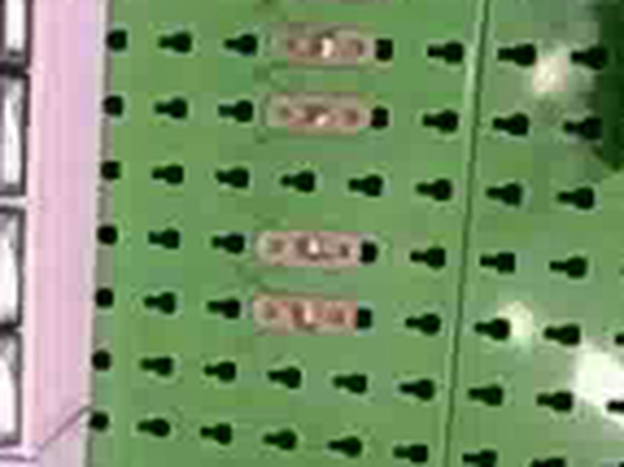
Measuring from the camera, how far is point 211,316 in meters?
0.723

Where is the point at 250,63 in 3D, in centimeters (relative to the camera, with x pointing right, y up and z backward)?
(-4.8, 12.7, -71.4)

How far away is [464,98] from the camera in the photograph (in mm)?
712

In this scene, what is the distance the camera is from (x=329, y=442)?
2.464ft

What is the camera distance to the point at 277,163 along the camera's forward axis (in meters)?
0.717

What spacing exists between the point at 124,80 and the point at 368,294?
0.247 metres

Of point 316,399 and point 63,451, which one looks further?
point 316,399

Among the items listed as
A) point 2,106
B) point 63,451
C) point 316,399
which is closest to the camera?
point 2,106

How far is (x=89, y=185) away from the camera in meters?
0.689

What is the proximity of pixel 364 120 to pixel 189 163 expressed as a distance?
5.28 inches

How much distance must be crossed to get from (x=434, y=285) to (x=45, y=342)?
0.289m

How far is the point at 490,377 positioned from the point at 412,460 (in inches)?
3.56

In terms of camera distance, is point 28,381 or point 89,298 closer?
point 28,381

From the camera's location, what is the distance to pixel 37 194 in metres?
0.574

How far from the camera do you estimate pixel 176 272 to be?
72.4 cm

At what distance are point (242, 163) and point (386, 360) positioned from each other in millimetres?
184

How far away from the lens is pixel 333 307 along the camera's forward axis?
718 millimetres

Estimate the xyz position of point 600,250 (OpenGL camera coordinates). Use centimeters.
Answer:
(20.3, -1.3, -71.5)

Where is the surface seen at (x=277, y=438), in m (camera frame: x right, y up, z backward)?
(-0.030, -0.165, -0.756)

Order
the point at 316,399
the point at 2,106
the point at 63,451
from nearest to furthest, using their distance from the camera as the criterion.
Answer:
the point at 2,106 → the point at 63,451 → the point at 316,399

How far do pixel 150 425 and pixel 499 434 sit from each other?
0.271 meters

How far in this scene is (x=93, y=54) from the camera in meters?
0.686
